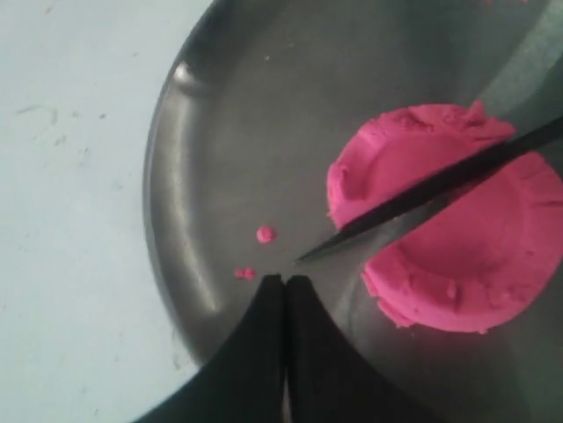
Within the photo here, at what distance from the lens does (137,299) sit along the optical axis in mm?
195

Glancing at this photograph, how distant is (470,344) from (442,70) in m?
0.111

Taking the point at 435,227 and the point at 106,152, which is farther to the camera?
the point at 106,152

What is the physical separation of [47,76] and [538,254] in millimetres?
274

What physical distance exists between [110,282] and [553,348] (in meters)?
0.177

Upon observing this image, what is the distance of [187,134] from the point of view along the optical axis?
0.209m

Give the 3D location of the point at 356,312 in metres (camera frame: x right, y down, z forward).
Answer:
(0.028, 0.045, 0.161)

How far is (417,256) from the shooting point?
135 millimetres

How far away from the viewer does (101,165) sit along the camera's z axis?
229 millimetres

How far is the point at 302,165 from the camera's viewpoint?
0.628ft

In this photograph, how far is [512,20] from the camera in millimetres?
186

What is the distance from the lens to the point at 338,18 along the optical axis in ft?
0.708

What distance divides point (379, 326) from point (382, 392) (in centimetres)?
9.4

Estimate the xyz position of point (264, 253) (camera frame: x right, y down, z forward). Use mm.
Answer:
(-7, 26, 181)

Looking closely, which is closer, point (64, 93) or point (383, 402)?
point (383, 402)

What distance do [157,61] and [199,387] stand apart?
0.698ft

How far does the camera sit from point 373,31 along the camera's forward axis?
0.207 metres

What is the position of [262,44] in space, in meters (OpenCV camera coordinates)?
(-0.009, -0.075, 0.222)

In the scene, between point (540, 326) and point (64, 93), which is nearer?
point (540, 326)

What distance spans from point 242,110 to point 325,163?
52 millimetres

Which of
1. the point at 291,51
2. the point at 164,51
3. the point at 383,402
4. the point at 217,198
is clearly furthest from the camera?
the point at 164,51

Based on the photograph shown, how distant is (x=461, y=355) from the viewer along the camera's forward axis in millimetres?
145

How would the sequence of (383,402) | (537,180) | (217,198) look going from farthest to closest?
(217,198), (537,180), (383,402)
